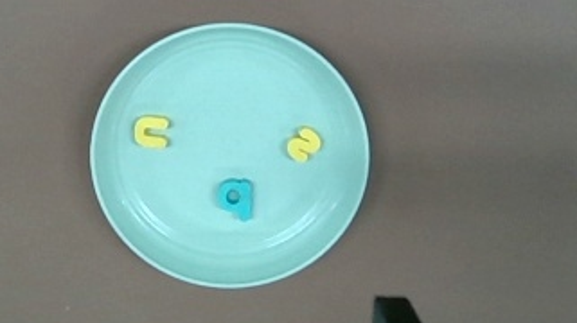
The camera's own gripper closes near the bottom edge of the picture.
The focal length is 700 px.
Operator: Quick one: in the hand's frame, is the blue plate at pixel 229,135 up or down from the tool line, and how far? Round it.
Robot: down 0.04 m
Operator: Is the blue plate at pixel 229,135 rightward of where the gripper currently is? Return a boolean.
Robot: true
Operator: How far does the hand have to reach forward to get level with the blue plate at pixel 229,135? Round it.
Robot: 0.35 m
